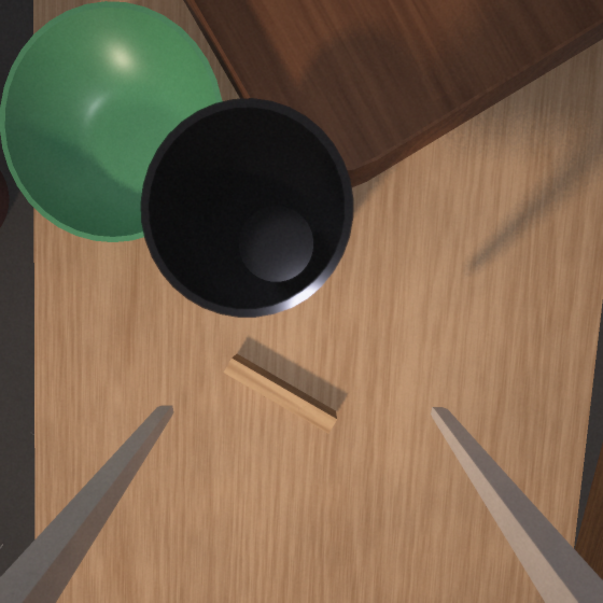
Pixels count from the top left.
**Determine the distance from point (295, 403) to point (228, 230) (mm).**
110 mm

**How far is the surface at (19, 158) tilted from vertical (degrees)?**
27 degrees

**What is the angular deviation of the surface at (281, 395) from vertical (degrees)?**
89 degrees

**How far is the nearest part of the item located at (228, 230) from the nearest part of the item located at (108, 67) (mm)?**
10 mm

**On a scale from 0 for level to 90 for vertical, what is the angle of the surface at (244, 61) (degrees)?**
0 degrees

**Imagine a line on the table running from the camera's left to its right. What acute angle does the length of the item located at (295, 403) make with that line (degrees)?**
30 degrees

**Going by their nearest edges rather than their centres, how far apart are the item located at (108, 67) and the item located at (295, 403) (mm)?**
83 mm

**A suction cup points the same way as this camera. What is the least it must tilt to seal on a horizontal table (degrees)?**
4 degrees

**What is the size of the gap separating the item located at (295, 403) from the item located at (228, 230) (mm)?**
47 mm

